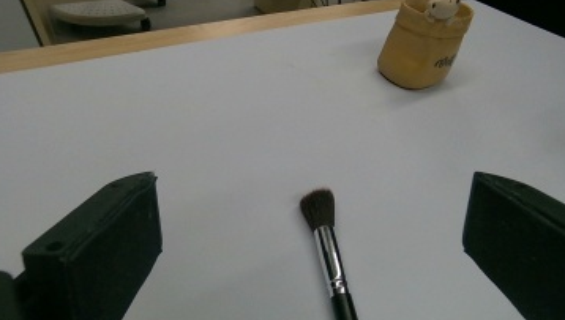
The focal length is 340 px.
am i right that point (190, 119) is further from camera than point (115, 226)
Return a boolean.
True
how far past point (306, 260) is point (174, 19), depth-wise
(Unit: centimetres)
169.7
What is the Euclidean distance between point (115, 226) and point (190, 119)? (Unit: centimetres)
25.1
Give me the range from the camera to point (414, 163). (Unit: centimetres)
29.3
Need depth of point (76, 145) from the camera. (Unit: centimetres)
27.5
